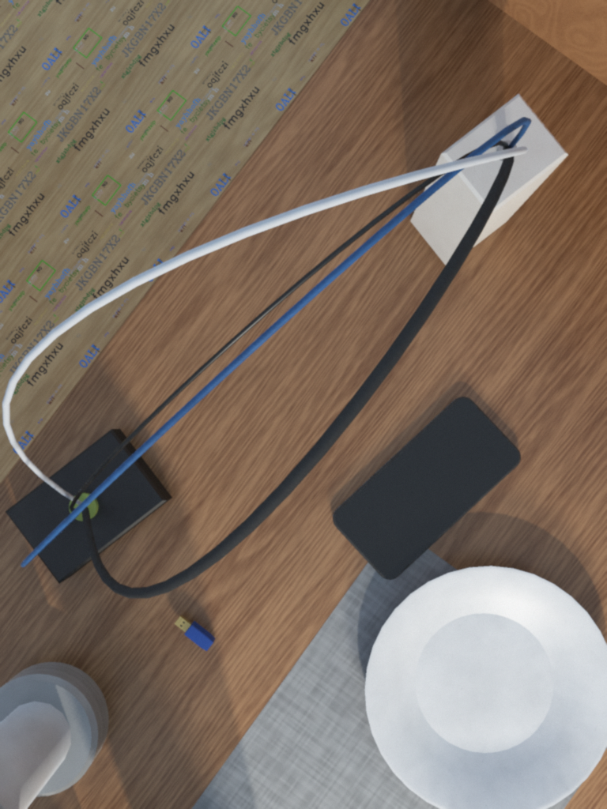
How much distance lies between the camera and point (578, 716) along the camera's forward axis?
53.5cm

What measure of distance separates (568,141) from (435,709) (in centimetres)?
50.2

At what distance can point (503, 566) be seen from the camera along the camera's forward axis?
0.55 meters

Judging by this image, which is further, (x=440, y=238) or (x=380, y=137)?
(x=380, y=137)

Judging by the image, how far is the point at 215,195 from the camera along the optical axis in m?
1.26

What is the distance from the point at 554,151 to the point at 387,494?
289 mm

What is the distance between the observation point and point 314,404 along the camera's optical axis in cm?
56.2

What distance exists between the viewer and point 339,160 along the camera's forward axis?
56.9 centimetres

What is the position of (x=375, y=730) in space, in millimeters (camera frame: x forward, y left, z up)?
(527, -59, -266)

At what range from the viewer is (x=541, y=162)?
1.381 feet

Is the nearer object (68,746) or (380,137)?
(68,746)

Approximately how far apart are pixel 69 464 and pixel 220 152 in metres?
0.91

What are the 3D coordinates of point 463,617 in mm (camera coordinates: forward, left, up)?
(549, -136, -181)

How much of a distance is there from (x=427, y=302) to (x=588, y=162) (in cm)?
40.1

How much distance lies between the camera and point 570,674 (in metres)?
0.54

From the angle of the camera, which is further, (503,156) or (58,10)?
(58,10)

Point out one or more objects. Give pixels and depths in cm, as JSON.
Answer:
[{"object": "plug", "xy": [195, 633], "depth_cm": 54.5}]

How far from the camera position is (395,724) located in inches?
21.10
